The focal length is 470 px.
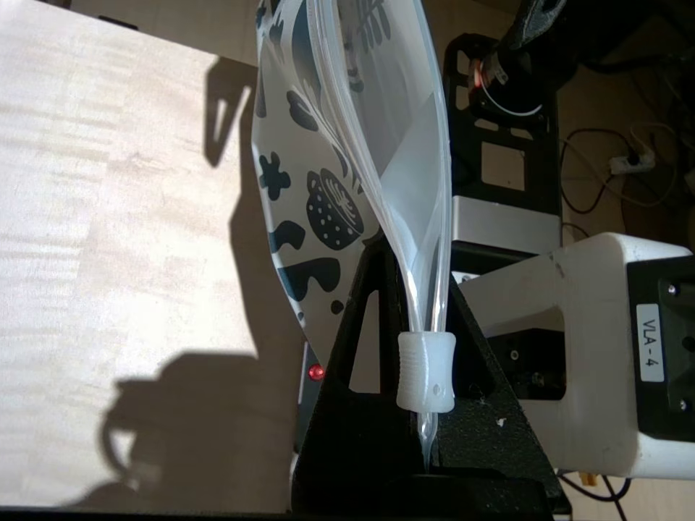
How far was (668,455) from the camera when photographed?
0.756 ft

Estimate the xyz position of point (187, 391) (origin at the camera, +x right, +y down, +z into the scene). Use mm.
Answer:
(-85, 69, 251)

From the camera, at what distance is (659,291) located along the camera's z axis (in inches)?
9.53

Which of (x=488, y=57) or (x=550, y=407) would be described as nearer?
(x=550, y=407)

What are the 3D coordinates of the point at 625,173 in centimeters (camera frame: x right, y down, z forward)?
(85.3, -26.7, 141.9)

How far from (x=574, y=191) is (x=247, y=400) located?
1.340 metres

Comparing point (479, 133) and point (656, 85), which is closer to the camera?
point (479, 133)

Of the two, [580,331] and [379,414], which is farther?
[580,331]

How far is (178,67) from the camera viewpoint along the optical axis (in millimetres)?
294

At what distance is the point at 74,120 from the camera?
0.267m

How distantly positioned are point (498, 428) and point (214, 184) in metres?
0.246

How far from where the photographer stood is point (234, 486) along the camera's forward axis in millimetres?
247

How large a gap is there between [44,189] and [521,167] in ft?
1.553

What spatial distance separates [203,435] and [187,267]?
0.092 metres

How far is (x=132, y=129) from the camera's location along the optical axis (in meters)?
0.276

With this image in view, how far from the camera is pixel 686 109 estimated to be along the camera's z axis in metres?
1.553

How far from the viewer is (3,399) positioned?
224 millimetres
